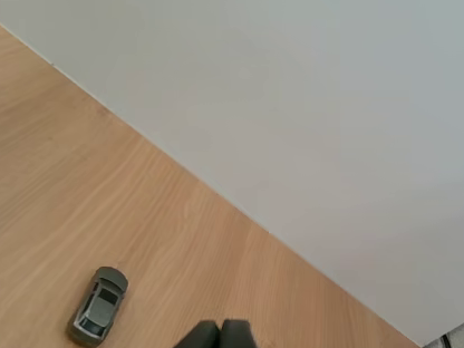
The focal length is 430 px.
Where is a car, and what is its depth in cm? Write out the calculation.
Location: (92, 324)
Edges: (82, 299), (115, 315)
Size in the image = √((115 - 82)² + (315 - 299)²) = 37 px
True size ≈ 2.5 cm
Distance from the camera = focal length × true size / size in the image = 430 × 2.5 / 37 = 29.1 cm
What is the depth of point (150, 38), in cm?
43.9
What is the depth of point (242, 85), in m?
0.453
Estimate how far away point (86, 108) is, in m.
0.461
